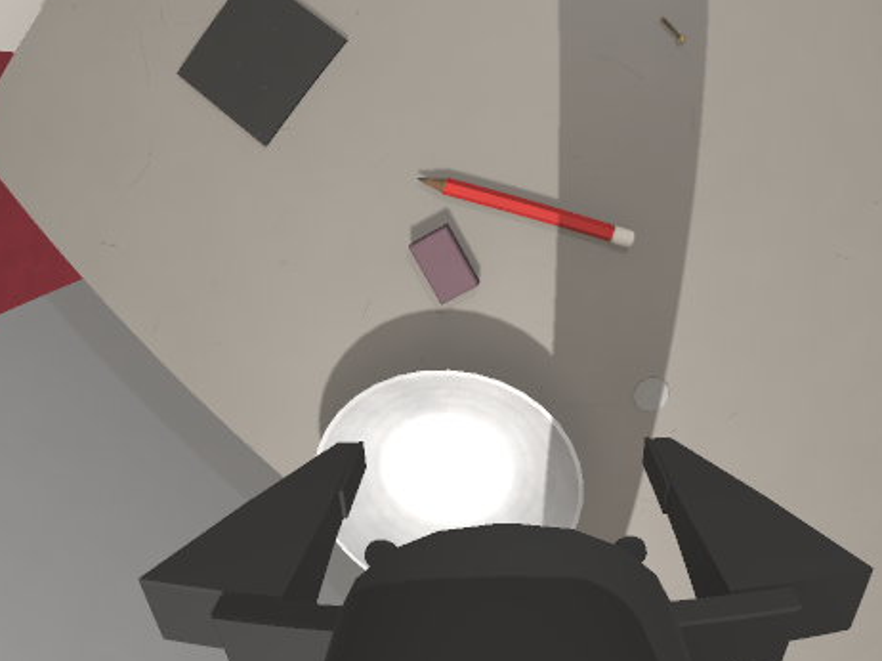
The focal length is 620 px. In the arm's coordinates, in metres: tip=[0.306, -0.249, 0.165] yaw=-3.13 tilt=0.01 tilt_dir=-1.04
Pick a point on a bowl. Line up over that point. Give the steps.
Bowl: pixel (453, 459)
Where the gripper would land: (503, 266)
Gap right in the image ≈ -0.036 m
Gap up in the image ≈ -0.131 m
Image right, in the arm's axes = (cos(yaw), sin(yaw)) = (cos(-3.13), sin(-3.13)) = (-1.000, -0.012)
Image up, in the arm's axes = (-sin(yaw), cos(yaw)) = (0.012, -1.000)
Move = gap right · image right + gap up · image up = -0.036 · (-1.000, -0.012) + (-0.131) · (0.012, -1.000) = (0.034, 0.131) m
Goal = tip + move = (0.306, -0.249) + (0.034, 0.131) = (0.340, -0.118) m
Distance to move = √(0.034² + 0.131²) = 0.135 m
Lined up before moving (within 0.02 m)? 0.135 ≥ 0.02, so no
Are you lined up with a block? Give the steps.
Block: pixel (443, 264)
Where the gripper would land: (503, 266)
Gap right in the image ≈ -0.035 m
Gap up in the image ≈ 0.005 m
Image right, in the arm's axes = (cos(yaw), sin(yaw)) = (cos(-3.13), sin(-3.13)) = (-1.000, -0.012)
Image up, in the arm's axes = (-sin(yaw), cos(yaw)) = (0.012, -1.000)
Move = gap right · image right + gap up · image up = -0.035 · (-1.000, -0.012) + 0.005 · (0.012, -1.000) = (0.035, -0.005) m
Goal = tip + move = (0.306, -0.249) + (0.035, -0.005) = (0.341, -0.254) m
Distance to move = √(0.035² + (-0.005)²) = 0.035 m
Lined up (within 0.02 m)? 0.035 ≥ 0.02, so no
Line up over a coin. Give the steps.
Coin: pixel (651, 394)
Where the gripper would land: (503, 266)
Gap right in the image ≈ 0.097 m
Gap up in the image ≈ -0.085 m
Image right, in the arm's axes = (cos(yaw), sin(yaw)) = (cos(-3.13), sin(-3.13)) = (-1.000, -0.012)
Image up, in the arm's axes = (-sin(yaw), cos(yaw)) = (0.012, -1.000)
Move = gap right · image right + gap up · image up = 0.097 · (-1.000, -0.012) + (-0.085) · (0.012, -1.000) = (-0.098, 0.084) m
Goal = tip + move = (0.306, -0.249) + (-0.098, 0.084) = (0.208, -0.165) m
Distance to move = √((-0.098)² + 0.084²) = 0.129 m
Lined up before moving (within 0.02 m)? 0.129 ≥ 0.02, so no
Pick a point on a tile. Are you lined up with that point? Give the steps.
Tile: pixel (260, 56)
Where the gripper would land: (503, 266)
Gap right in the image ≈ -0.146 m
Gap up in the image ≈ 0.138 m
Image right, in the arm's axes = (cos(yaw), sin(yaw)) = (cos(-3.13), sin(-3.13)) = (-1.000, -0.012)
Image up, in the arm's axes = (-sin(yaw), cos(yaw)) = (0.012, -1.000)
Move = gap right · image right + gap up · image up = -0.146 · (-1.000, -0.012) + 0.138 · (0.012, -1.000) = (0.148, -0.136) m
Goal = tip + move = (0.306, -0.249) + (0.148, -0.136) = (0.454, -0.385) m
Distance to move = √(0.148² + (-0.136)²) = 0.201 m
Lined up (within 0.02 m)? 0.201 ≥ 0.02, so no
